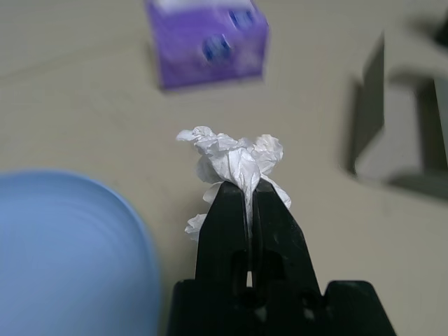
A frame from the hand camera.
Q: Compare the depth of the spot at pixel (x=230, y=83) and the crumpled white tissue at (x=234, y=158); which is closer to the camera?
A: crumpled white tissue at (x=234, y=158)
Q: What's the depth to the spot at pixel (x=238, y=167) (mm)? No need to be exact. Number only.
A: 112
Q: distance from camera to the spot at pixel (x=175, y=273) (mm)? No need to be exact. Number only.
A: 178
Q: What's the distance to the spot at pixel (x=363, y=277) from the camera position (mm)? No need to be exact. Number only.
A: 178
Q: Estimate how far the spot at pixel (x=175, y=273) lies from the crumpled white tissue at (x=234, y=158) in the physical scene. Give it in mm. No need to be exact. Number only.
A: 103
Q: please estimate depth for the spot at pixel (x=223, y=211)
Give it in mm. No need to be exact. Number only.
A: 95
